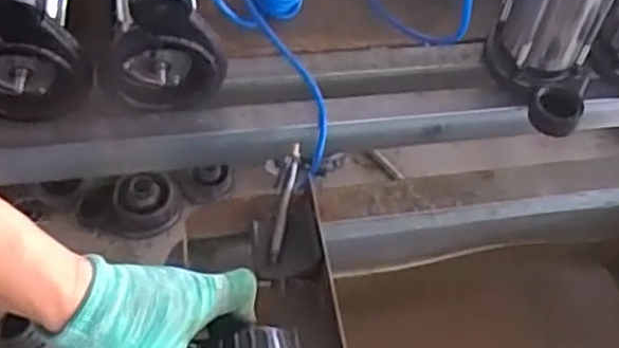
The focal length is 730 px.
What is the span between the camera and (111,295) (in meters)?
0.489

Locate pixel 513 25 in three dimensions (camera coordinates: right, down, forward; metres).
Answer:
(0.224, -0.162, 0.779)

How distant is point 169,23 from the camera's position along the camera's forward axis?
67.3cm

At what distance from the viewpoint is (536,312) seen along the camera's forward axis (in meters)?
0.835

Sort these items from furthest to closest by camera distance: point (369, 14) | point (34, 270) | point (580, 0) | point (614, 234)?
point (369, 14)
point (614, 234)
point (580, 0)
point (34, 270)

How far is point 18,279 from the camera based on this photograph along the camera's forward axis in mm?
464

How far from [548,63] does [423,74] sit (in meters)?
0.140

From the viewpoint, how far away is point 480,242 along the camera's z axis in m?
0.801

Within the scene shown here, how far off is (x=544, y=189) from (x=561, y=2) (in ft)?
0.632

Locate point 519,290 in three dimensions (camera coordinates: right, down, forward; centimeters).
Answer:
(24.2, 13.3, 84.2)

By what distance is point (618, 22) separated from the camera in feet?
2.586

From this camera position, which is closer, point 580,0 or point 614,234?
point 580,0

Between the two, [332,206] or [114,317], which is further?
[332,206]

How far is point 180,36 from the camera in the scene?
0.693 metres

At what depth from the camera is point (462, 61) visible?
0.853 m

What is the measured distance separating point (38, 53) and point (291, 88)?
0.256m

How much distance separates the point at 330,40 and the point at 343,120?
0.118m

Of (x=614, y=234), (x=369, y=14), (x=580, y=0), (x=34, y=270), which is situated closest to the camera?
(x=34, y=270)

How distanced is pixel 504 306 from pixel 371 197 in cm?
23.8

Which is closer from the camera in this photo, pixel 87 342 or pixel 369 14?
pixel 87 342

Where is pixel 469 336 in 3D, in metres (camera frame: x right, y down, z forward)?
(0.184, 0.184, 0.841)

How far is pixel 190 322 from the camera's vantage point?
514mm

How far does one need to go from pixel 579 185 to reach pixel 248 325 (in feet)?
1.285
